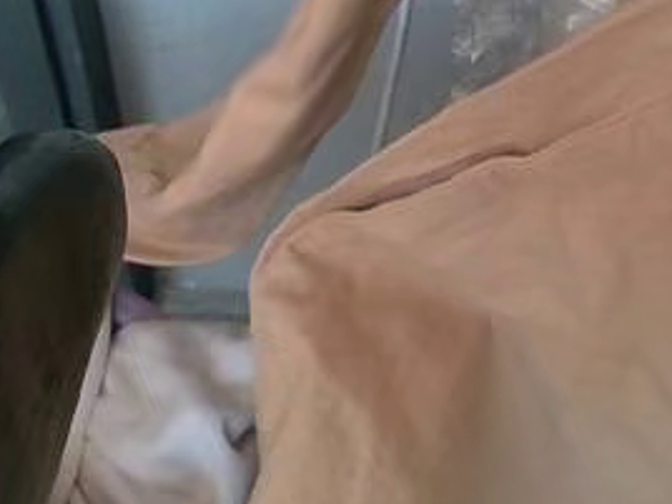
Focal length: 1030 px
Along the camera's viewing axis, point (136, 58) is 89 cm out.
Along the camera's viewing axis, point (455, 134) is 21 cm out.
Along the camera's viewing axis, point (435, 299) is 23 cm out.
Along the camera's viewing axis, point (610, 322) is 22 cm out.
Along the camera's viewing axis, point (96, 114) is 88 cm out.
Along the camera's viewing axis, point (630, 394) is 22 cm out.
